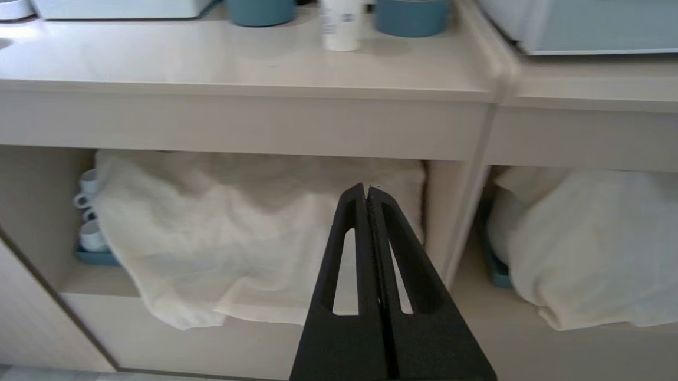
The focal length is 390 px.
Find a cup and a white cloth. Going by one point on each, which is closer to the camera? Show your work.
Cup: at (92, 240), depth: about 86.7 cm
White cloth: at (216, 218), depth: about 78.0 cm
Comparison: 78.0 < 86.7
Answer: white cloth
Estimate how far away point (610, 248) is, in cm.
72.2
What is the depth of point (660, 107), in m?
0.445
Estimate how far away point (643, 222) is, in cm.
68.9
